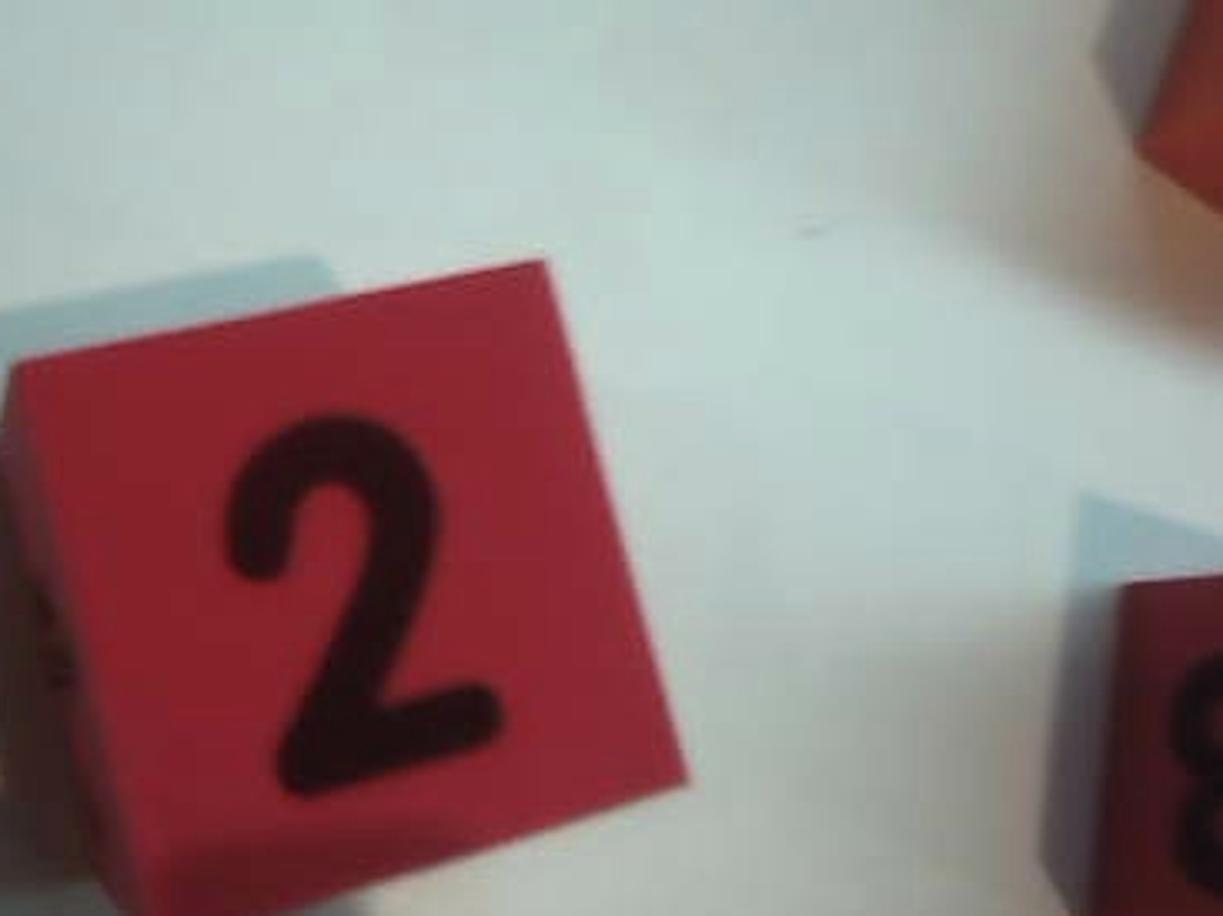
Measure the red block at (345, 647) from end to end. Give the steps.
Actual size ≈ 4.9 cm
Edges: (255, 319), (406, 867)
Size in pixels = sqrt((406 - 255)^2 + (867 - 319)^2) = 568 px
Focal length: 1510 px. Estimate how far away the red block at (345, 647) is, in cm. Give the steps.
Distance from the camera = focal length * actual size / size in pixels = 1510 * 4.9 / 568 = 13.0 cm
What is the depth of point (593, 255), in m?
0.200
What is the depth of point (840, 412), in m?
0.208
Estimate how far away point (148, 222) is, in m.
0.182
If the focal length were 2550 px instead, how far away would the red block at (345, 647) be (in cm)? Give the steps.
Distance from the camera = focal length * actual size / size in pixels = 2550 * 4.9 / 568 = 22.0 cm
